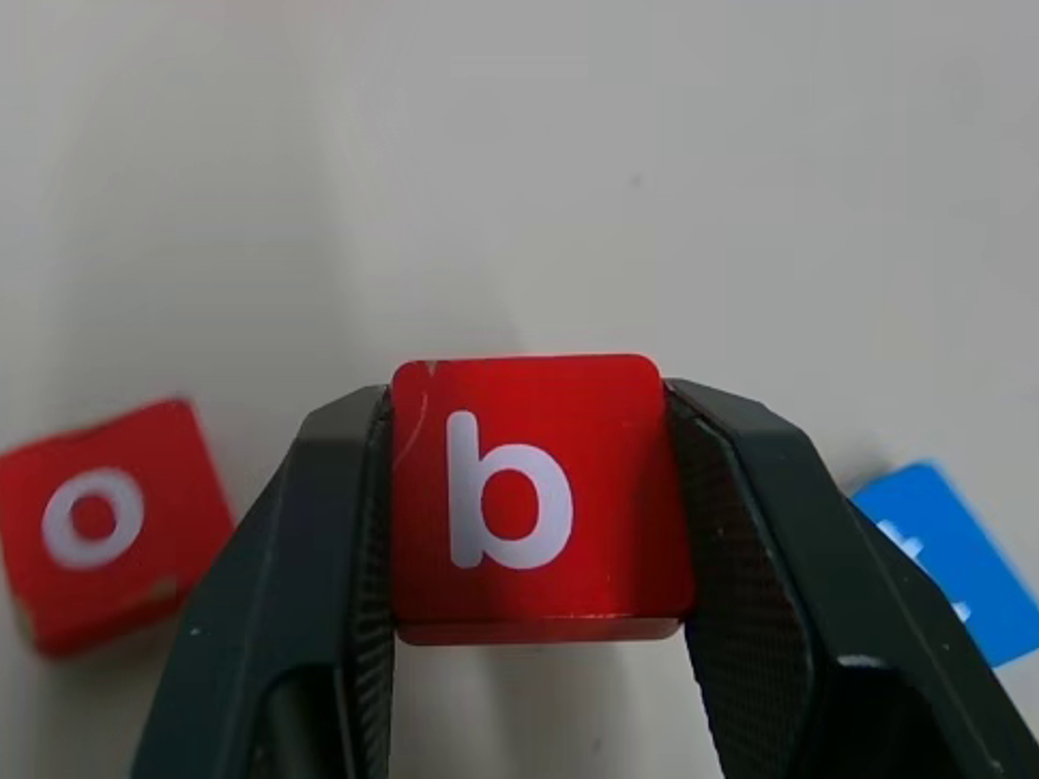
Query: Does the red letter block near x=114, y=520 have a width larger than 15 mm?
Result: yes
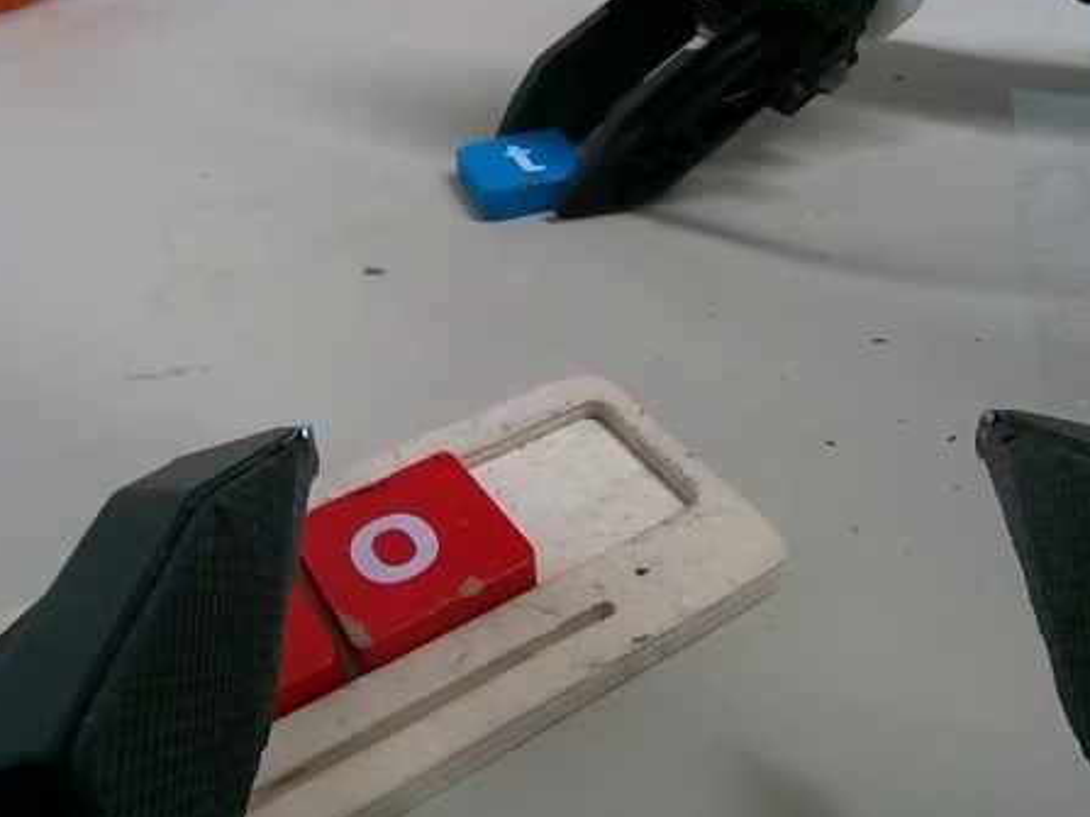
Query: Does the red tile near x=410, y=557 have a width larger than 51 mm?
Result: no
